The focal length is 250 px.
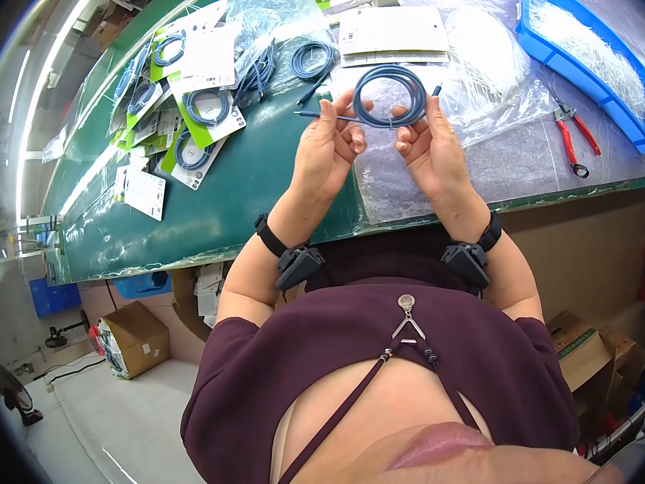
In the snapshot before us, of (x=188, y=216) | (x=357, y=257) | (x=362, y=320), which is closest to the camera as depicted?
(x=362, y=320)

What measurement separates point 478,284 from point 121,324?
1.971 metres

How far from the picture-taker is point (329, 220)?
15.08 inches

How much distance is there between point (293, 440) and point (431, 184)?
291 mm

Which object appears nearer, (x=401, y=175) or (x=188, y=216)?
(x=401, y=175)

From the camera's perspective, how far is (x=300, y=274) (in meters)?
0.315

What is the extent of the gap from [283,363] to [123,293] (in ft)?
4.197

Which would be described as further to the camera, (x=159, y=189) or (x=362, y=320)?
(x=159, y=189)

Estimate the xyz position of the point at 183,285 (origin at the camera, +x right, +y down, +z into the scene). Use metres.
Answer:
(-0.629, 0.196, 0.985)

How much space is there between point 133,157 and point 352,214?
580 millimetres

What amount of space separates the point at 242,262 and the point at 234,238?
0.113 metres

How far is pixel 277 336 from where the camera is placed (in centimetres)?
20.0

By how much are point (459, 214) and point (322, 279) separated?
23.8cm

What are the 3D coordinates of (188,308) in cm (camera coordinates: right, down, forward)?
(-63.0, 31.3, 100.6)

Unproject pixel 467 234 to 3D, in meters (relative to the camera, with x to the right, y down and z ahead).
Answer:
(0.177, -0.008, 0.268)

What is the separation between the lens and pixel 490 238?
0.250 meters

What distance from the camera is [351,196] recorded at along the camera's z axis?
367mm

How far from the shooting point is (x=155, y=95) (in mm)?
319

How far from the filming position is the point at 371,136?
1.136ft

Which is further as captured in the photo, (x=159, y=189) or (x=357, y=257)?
(x=159, y=189)

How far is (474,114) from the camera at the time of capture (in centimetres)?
28.4

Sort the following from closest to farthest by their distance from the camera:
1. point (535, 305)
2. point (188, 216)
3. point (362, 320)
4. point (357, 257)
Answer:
point (362, 320), point (535, 305), point (357, 257), point (188, 216)

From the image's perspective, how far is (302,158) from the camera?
0.897ft
